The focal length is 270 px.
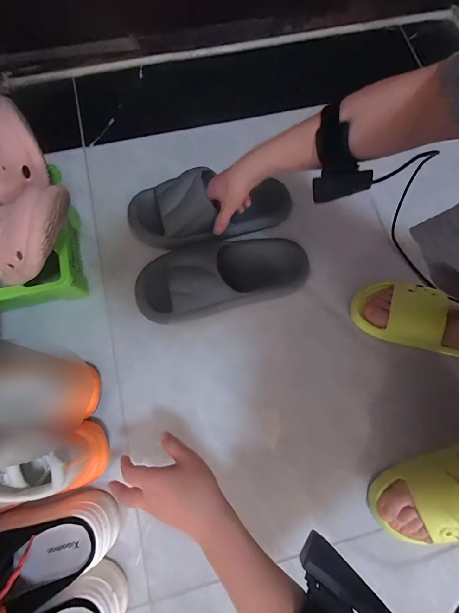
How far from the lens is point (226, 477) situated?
43.2 centimetres

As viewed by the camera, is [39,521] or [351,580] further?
[39,521]

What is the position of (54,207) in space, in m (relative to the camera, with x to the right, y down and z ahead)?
(-0.197, -0.111, 0.308)

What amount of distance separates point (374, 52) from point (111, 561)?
126.9 centimetres

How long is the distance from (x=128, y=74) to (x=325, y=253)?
0.61 m

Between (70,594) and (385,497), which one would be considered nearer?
(70,594)

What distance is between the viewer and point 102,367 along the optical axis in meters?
0.47

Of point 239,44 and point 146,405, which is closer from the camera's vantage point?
point 146,405

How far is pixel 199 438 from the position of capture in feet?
1.50

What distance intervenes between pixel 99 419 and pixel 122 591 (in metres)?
0.23

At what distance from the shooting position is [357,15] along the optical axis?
0.65 m

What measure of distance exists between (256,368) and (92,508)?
31.8 centimetres

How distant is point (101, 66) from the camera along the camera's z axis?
1.998 ft

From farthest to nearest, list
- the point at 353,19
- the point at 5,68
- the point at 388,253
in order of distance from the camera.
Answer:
the point at 353,19, the point at 5,68, the point at 388,253

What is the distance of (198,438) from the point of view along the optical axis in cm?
45.7

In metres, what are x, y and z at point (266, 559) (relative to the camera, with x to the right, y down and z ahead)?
(0.034, 0.234, 0.254)

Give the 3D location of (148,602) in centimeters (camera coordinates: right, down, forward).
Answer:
(-11.6, 42.2, 39.1)

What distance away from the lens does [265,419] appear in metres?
0.48

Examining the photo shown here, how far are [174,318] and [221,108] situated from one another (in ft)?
2.00

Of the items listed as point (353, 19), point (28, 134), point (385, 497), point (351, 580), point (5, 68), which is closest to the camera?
point (351, 580)

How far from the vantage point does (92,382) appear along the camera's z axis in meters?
0.43

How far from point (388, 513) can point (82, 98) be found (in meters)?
1.00

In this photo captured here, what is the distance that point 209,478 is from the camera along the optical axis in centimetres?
30.2
